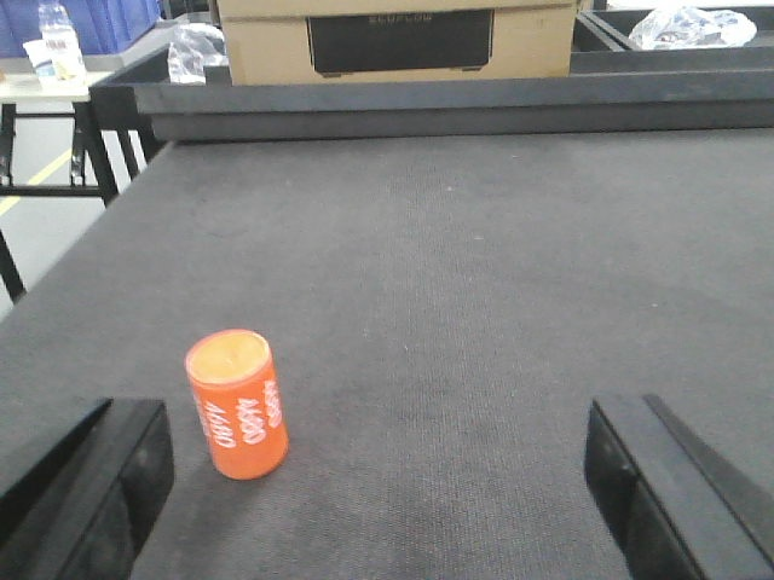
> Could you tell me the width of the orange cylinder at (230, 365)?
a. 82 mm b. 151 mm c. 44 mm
c. 44 mm
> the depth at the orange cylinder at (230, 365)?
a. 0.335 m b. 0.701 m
a. 0.335 m
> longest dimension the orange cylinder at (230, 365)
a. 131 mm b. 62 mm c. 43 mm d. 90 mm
d. 90 mm
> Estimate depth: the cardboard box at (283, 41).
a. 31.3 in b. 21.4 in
a. 31.3 in
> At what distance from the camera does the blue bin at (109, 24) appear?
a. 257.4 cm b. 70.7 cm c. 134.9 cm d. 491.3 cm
c. 134.9 cm
